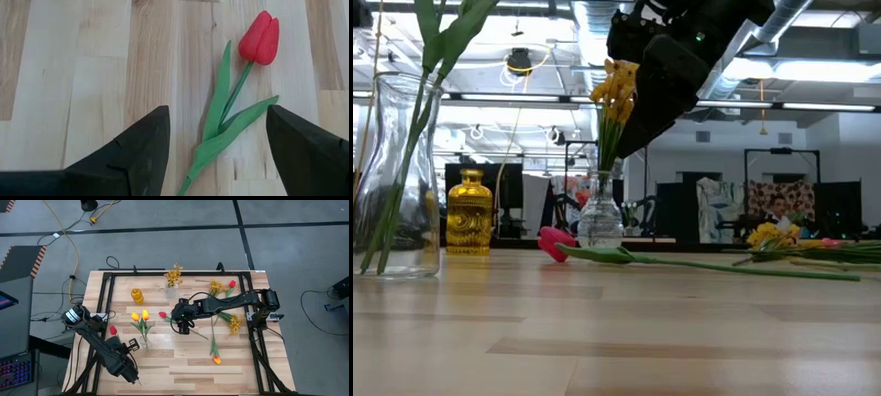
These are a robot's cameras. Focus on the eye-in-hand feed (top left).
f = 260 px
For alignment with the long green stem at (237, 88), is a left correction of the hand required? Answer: No.
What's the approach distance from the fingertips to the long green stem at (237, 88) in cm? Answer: It's 11.6 cm.
